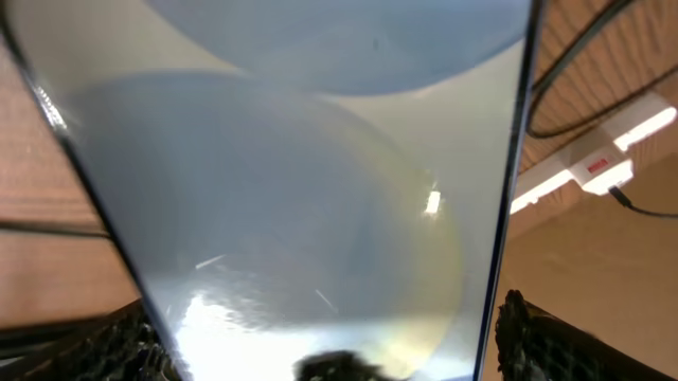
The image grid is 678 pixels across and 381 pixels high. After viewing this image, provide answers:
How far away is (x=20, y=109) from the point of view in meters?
0.13

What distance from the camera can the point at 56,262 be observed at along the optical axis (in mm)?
232

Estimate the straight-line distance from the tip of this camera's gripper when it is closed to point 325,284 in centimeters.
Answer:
2.4

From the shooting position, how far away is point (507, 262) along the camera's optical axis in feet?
2.59

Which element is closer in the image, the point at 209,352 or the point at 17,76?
the point at 209,352

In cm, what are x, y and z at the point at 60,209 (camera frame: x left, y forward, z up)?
(15.5, 18.9, -1.0)

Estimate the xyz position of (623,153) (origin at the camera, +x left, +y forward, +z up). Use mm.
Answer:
(-287, 344, 38)

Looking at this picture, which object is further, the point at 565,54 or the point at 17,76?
the point at 565,54

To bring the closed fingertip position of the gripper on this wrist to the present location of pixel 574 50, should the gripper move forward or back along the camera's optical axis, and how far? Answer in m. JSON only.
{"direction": "forward", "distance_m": 0.137}

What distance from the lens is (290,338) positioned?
8.2 cm

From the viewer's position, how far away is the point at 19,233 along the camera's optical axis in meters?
0.19

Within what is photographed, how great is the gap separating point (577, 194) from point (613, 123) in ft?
1.08

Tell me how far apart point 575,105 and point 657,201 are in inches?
19.90

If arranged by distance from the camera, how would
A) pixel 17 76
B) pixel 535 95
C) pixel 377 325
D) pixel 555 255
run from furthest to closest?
pixel 555 255 → pixel 535 95 → pixel 17 76 → pixel 377 325

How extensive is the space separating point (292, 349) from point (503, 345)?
59 millimetres

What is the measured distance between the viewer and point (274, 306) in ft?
0.25

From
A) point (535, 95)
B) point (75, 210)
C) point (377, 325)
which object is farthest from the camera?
point (535, 95)

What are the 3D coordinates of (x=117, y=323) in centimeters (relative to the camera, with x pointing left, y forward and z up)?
(4.8, 7.3, -2.9)

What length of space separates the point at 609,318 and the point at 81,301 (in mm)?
839

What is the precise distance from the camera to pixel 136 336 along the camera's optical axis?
7.9 cm

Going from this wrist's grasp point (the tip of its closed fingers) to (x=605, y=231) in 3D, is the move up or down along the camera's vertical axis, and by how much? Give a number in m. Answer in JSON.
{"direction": "down", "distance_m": 0.046}

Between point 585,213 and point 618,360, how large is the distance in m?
0.79

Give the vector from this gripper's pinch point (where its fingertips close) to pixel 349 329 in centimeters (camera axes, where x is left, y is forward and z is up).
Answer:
(-0.3, -1.2, 0.0)

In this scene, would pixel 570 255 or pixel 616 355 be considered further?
pixel 570 255

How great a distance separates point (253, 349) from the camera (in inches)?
3.24

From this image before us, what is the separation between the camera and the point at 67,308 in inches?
11.65

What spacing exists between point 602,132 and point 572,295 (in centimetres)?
47.7
